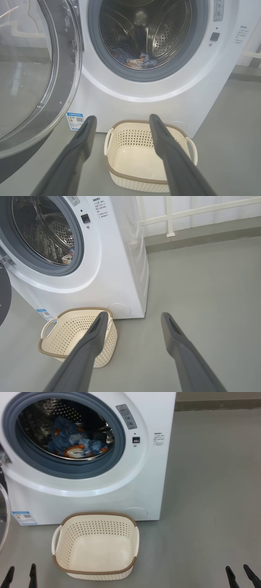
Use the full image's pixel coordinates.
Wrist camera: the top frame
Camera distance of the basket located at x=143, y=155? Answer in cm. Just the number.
56.0
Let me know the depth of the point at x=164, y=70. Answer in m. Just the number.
0.434
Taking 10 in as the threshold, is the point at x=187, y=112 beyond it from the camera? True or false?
True.
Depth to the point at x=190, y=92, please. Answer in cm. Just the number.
46.7
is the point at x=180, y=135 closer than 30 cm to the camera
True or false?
False.
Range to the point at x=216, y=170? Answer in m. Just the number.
0.512
